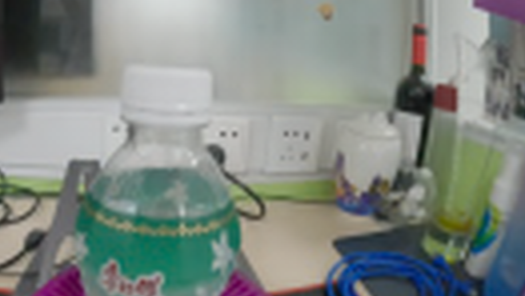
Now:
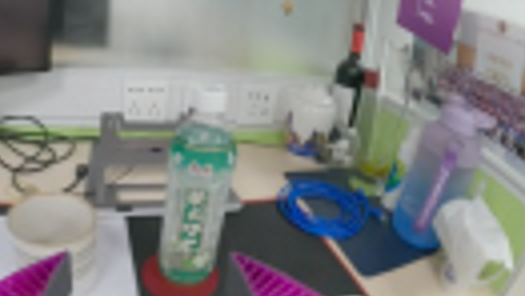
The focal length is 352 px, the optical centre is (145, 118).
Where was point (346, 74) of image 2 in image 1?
[409, 95]
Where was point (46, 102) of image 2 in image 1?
[10, 144]
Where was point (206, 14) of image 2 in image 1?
[217, 23]
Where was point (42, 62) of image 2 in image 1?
out of view
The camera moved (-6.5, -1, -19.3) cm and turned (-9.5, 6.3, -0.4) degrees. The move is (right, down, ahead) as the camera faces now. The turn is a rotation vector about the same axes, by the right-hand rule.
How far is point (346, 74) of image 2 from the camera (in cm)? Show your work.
Match in image 1: (409, 95)
Lens distortion: too large to triangulate
Depth by eye ≈ 63.1 cm
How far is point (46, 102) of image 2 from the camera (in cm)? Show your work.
Match in image 1: (10, 144)
Lens distortion: too large to triangulate
Depth by eye ≈ 65.7 cm
